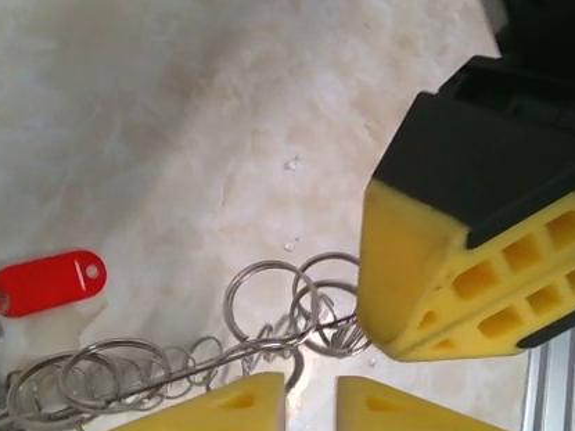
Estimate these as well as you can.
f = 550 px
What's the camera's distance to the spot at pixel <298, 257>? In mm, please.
Approx. 310mm.
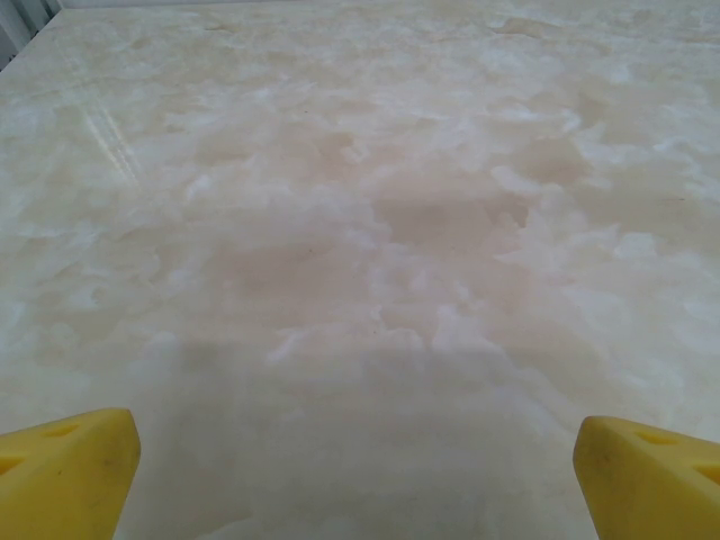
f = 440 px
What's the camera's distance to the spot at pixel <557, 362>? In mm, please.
Approx. 159mm.
